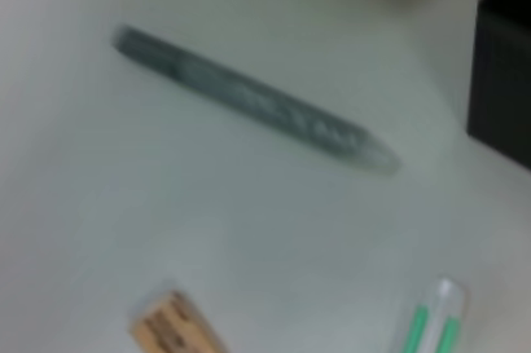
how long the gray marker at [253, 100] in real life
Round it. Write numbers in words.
Five inches.
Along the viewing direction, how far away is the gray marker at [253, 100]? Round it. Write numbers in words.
Twelve inches.
